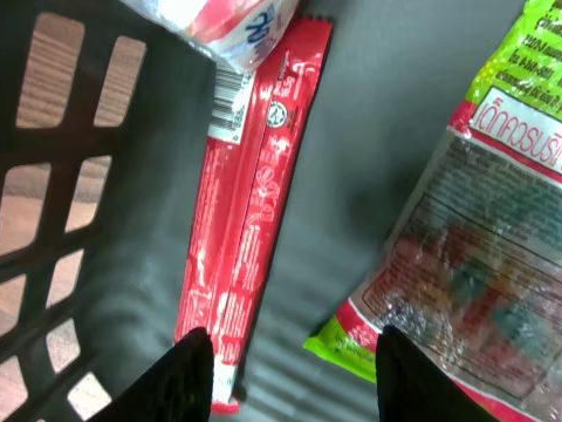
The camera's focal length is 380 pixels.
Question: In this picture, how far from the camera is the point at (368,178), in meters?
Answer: Looks like 0.123 meters.

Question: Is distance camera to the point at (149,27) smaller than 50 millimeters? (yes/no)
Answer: No.

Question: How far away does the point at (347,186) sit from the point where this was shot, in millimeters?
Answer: The point at (347,186) sits about 126 millimeters away.

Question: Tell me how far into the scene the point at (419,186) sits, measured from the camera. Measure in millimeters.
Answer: The depth is 116 millimeters.

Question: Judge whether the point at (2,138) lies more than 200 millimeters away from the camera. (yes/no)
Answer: No.

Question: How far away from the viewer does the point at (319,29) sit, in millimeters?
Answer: Roughly 110 millimeters.

